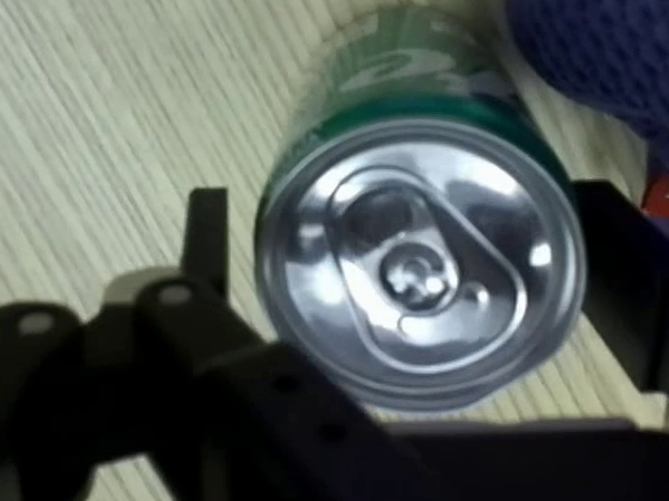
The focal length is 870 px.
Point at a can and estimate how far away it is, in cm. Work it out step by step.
Position in the image: (418, 221)
Edges: (262, 303), (541, 138)
Apparent span = sqrt((541 - 262)**2 + (303 - 138)**2) = 324 px
Actual span ~ 5.5 cm
Distance = focal length * actual span / apparent span = 870 * 5.5 / 324 = 14.8 cm
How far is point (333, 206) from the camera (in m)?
0.146
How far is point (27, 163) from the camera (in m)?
0.261
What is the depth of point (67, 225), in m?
0.266
